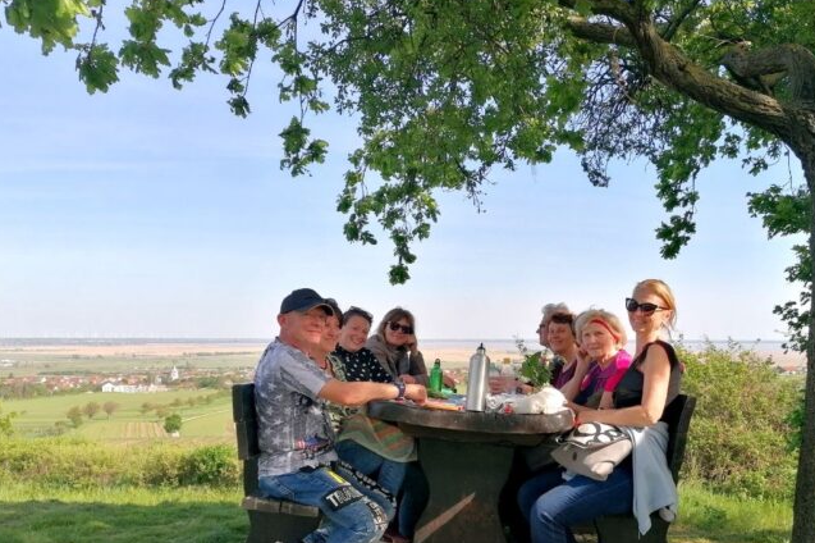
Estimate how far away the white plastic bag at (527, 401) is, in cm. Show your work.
Edge pixels: (486, 400), (566, 400)
Real size ≈ 37.1 cm
Size in the image = 566 - 486 = 80 px
Focal length ≈ 730 px
Distance from the camera = focal length × real size / size in the image = 730 × 37.1 / 80 = 338.5 cm
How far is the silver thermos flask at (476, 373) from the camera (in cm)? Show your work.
Edge pixels: (482, 343), (474, 411)
Real size ≈ 33.3 cm
Size in the image = √((482 - 474)² + (411 - 343)²) = 68 px
Distance from the camera = focal length × real size / size in the image = 730 × 33.3 / 68 = 357.5 cm
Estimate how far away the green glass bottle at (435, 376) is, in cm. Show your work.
Edge pixels: (436, 358), (436, 394)
Real size ≈ 23.3 cm
Size in the image = 394 - 358 = 36 px
Distance from the camera = focal length × real size / size in the image = 730 × 23.3 / 36 = 472.5 cm
